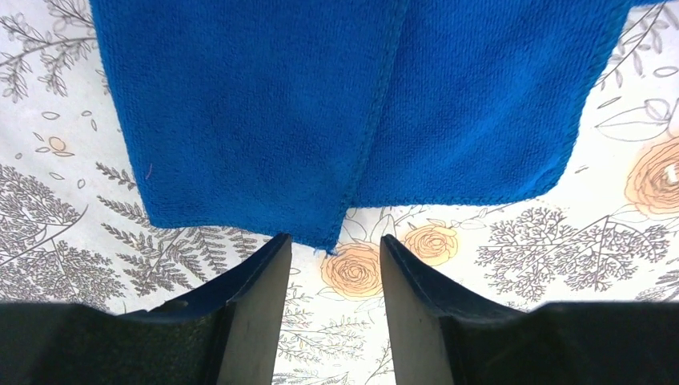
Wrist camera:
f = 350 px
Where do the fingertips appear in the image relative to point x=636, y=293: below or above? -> Above.
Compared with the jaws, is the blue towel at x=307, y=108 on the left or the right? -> Left.
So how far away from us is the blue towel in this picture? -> 0.139 meters.
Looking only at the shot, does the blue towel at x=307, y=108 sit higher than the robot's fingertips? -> Yes.
